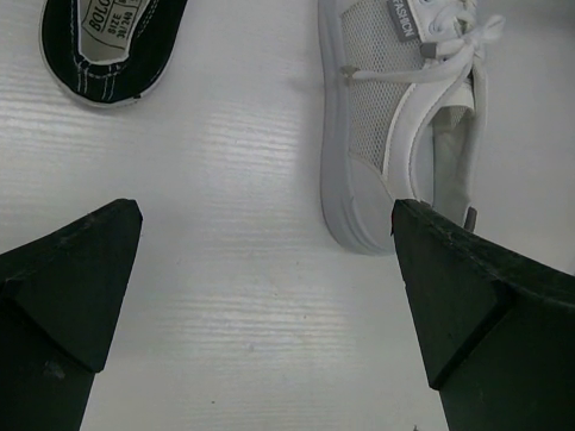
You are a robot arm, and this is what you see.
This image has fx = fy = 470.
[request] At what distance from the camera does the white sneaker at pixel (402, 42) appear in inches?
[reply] 10.1
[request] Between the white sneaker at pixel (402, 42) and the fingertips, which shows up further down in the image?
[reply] the fingertips
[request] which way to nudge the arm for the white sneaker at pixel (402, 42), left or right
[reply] right
